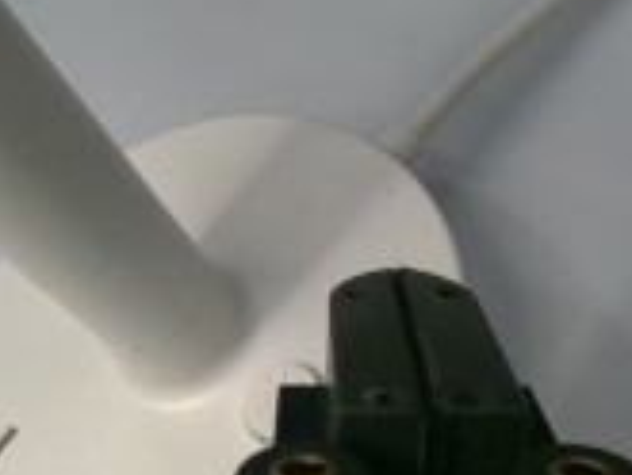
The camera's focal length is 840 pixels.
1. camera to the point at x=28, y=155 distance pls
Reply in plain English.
That's 3.9 in.
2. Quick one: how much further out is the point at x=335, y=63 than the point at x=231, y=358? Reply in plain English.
Estimated 2.9 in.
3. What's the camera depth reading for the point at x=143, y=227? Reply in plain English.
Roughly 4.7 in.
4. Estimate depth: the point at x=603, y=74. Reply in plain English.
7.5 in.
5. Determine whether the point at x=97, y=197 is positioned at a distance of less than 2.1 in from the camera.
No.
